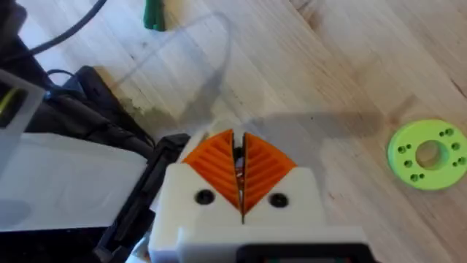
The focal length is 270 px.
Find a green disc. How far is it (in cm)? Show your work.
Position in the image: (435, 177)
Edges: (427, 120), (427, 189)
Apparent span = 189 - 120 = 69 px
Physical span ~ 8.6 cm
Distance = focal length * physical span / apparent span = 270 * 8.6 / 69 = 33.7 cm
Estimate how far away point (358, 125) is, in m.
0.357
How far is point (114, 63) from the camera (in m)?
0.407
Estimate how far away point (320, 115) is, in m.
0.364
